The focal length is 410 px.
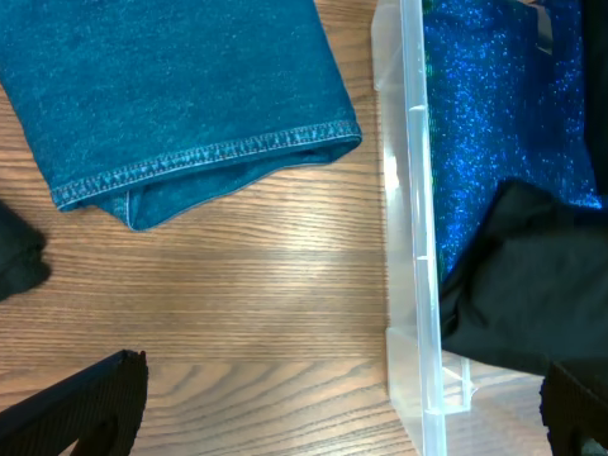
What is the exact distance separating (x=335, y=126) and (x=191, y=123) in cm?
9.8

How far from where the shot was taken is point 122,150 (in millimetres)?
279

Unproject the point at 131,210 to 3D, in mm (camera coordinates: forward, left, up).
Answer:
(317, 127, 13)

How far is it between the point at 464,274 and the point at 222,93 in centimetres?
23.1

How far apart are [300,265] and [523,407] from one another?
0.24 meters

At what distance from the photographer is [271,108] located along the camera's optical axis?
29.0 centimetres

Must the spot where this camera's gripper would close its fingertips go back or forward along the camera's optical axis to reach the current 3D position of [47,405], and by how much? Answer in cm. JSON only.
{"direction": "back", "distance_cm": 2.4}

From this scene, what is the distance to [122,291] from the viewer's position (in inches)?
12.93

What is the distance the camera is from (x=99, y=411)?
3.25 inches

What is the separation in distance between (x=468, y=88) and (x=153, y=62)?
9.63 inches

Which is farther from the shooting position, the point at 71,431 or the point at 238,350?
the point at 238,350

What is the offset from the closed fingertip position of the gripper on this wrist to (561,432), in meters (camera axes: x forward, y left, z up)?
(-0.014, -0.046, -0.009)

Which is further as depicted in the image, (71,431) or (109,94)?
(109,94)

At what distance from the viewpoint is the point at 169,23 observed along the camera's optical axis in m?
0.28

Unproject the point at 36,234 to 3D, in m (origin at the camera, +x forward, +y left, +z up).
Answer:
(0.319, 0.195, -0.005)

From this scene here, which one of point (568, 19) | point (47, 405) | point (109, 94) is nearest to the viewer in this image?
point (47, 405)

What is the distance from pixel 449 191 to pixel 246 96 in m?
0.17

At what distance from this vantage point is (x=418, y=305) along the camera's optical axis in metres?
0.21

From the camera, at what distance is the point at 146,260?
331 mm

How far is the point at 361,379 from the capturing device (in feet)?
1.11

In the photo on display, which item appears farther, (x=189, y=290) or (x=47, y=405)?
(x=189, y=290)

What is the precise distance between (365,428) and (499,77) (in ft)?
1.05

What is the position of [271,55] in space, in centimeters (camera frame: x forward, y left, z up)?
(29.3, 2.2, 12.2)

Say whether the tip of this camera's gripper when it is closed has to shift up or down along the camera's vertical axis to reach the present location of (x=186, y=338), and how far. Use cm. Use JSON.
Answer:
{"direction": "down", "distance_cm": 5.3}

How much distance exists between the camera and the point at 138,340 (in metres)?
0.33

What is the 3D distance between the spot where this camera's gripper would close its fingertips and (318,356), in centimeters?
25.3

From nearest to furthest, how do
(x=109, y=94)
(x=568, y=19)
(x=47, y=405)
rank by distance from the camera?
(x=47, y=405), (x=109, y=94), (x=568, y=19)
